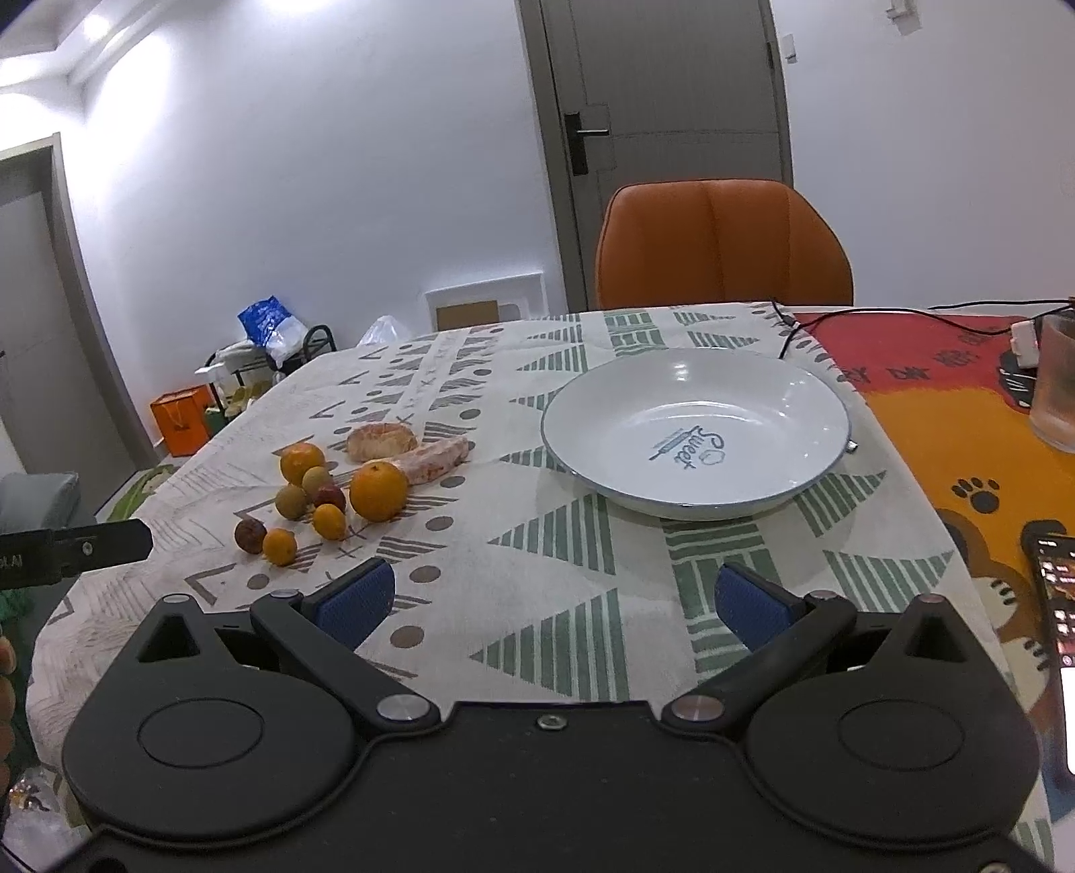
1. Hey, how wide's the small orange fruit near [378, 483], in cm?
I'd say 4.0 cm.
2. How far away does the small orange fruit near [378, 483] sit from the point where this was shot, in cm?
It's 32.0 cm away.
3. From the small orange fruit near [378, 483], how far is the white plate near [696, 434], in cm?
Roughly 22.4 cm.
